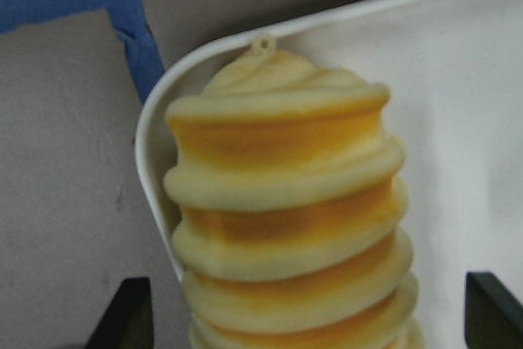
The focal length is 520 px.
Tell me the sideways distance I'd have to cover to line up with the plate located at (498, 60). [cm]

right: 5.8 centimetres

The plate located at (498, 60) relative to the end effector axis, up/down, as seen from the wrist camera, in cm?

up: 7.0 centimetres

